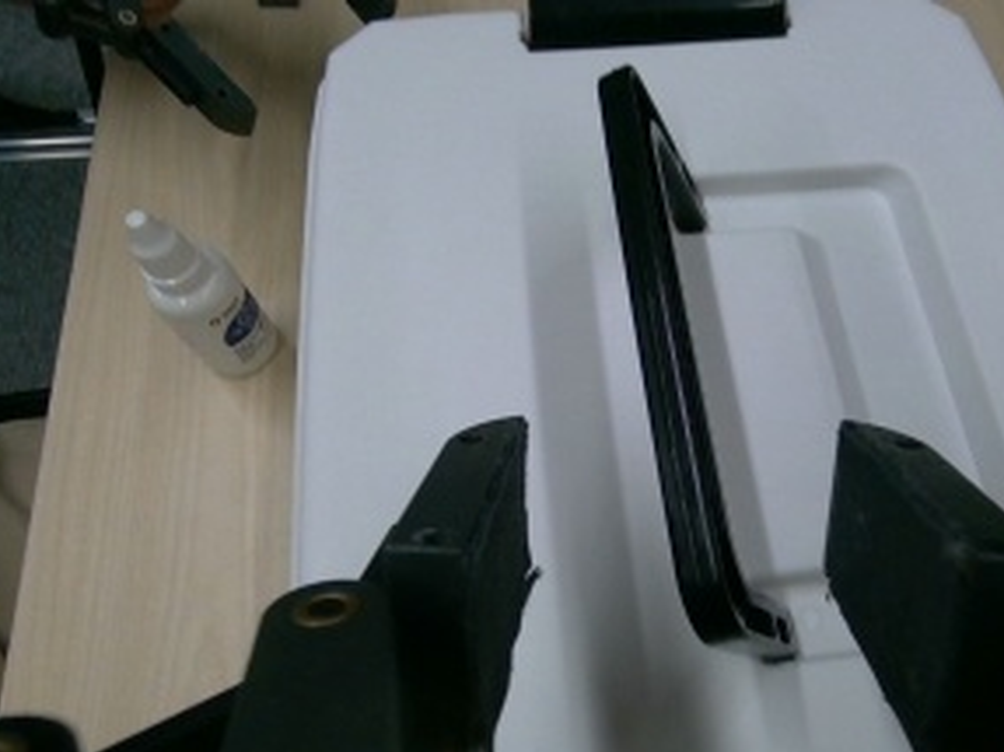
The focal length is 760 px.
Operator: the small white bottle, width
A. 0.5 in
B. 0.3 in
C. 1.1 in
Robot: C.
